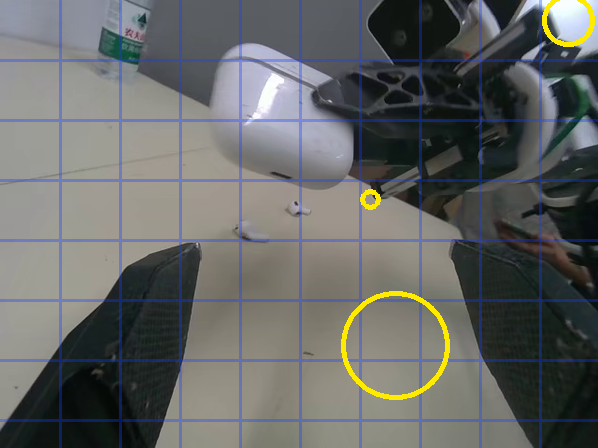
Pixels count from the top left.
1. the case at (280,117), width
Something like 4.9 cm.
